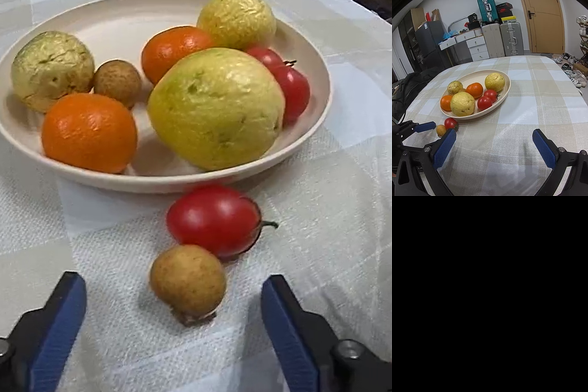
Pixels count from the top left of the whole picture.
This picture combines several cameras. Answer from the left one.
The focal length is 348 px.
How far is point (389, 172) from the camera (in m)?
0.198
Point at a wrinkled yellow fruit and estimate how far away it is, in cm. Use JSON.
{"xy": [238, 18], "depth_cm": 21.7}
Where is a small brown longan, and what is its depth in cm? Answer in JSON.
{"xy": [189, 281], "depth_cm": 12.9}
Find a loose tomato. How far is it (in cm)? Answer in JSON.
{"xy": [214, 220], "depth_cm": 14.6}
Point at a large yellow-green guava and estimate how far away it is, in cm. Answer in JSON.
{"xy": [216, 109], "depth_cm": 14.7}
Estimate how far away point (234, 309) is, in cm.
14.7
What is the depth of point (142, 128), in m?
0.207
